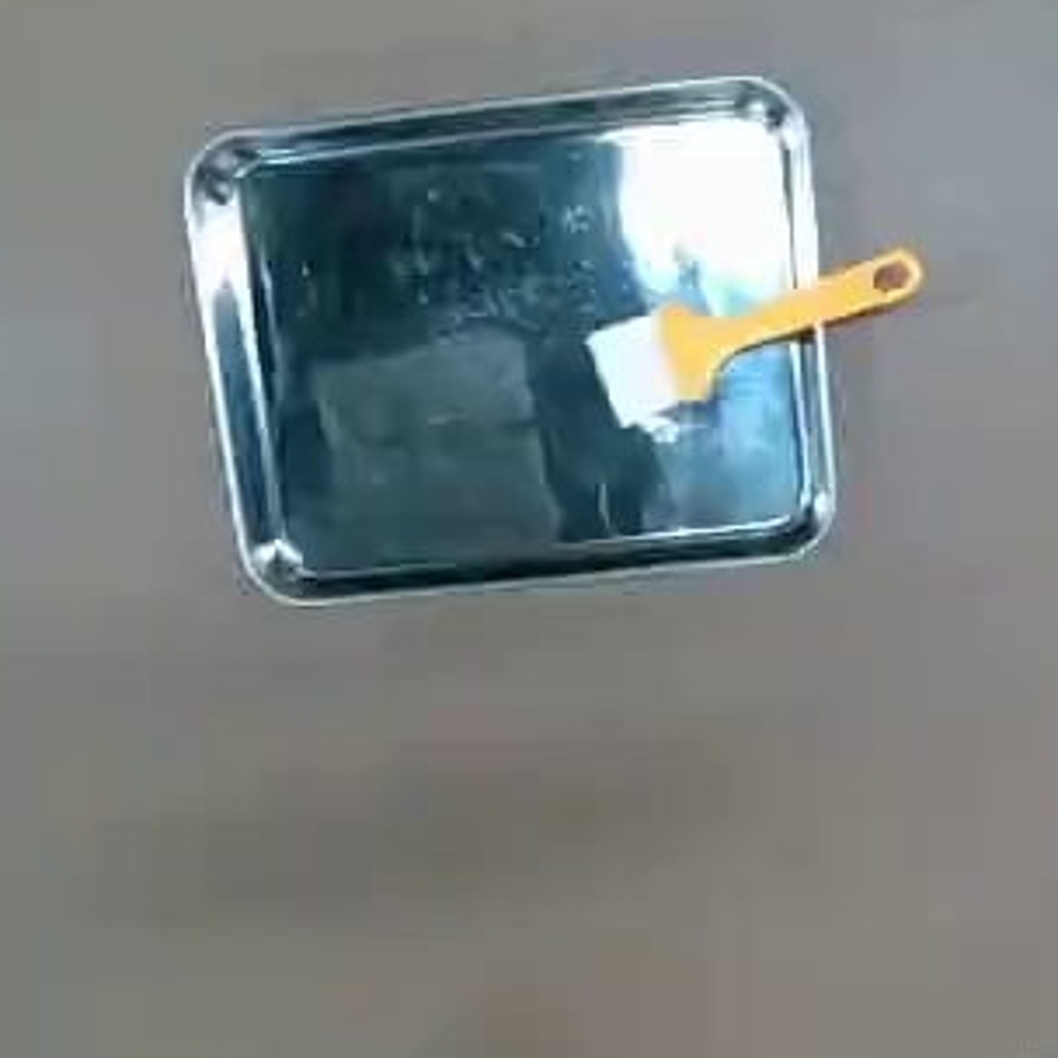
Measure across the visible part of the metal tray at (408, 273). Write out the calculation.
Physical size ≈ 20.5 cm
Edges: (489, 106), (536, 577)
Apparent size = √((536 - 489)² + (577 - 106)²) = 473 px
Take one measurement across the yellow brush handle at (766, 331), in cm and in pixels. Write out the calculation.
Physical size ≈ 10.7 cm
Edges: (670, 356), (913, 295)
Apparent size = √((913 - 670)² + (356 - 295)²) = 251 px
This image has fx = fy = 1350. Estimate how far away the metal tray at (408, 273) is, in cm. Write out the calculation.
Distance from the camera = focal length × physical size / apparent size = 1350 × 20.5 / 473 = 58.5 cm
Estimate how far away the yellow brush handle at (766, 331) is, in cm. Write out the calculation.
Distance from the camera = focal length × physical size / apparent size = 1350 × 10.7 / 251 = 57.5 cm
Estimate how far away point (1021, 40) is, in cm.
57.1
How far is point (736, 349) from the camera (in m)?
0.582
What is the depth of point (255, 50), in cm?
57.9
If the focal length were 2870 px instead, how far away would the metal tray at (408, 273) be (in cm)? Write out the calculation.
Distance from the camera = focal length × physical size / apparent size = 2870 × 20.5 / 473 = 124.4 cm
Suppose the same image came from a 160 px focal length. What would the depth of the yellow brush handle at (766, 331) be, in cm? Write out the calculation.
Distance from the camera = focal length × physical size / apparent size = 160 × 10.7 / 251 = 6.8 cm
